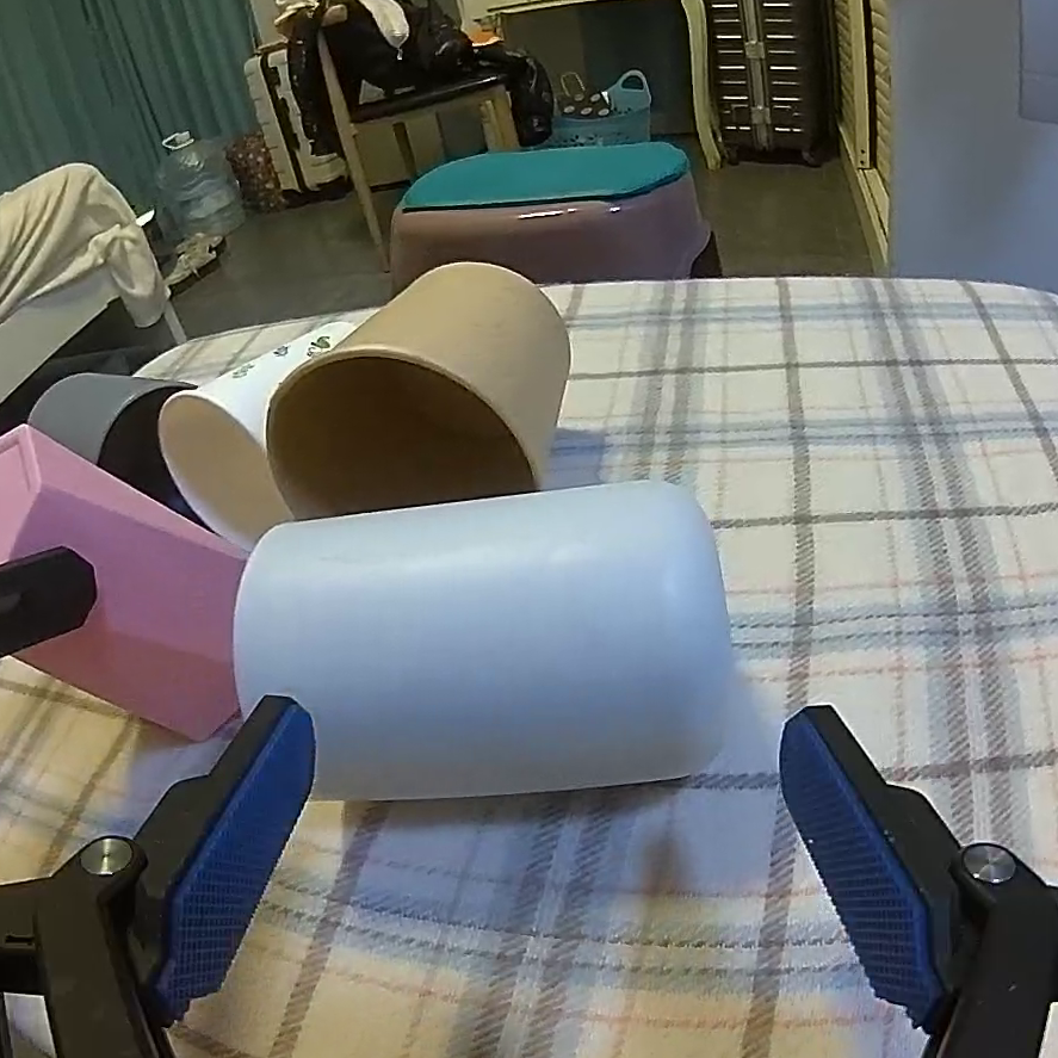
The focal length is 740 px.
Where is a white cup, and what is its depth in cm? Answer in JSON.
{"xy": [526, 641], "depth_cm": 13.9}
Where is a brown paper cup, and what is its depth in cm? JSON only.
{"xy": [440, 404], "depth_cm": 28.6}
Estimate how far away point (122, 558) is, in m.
0.160
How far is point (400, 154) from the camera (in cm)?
214.4
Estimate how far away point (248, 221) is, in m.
2.664
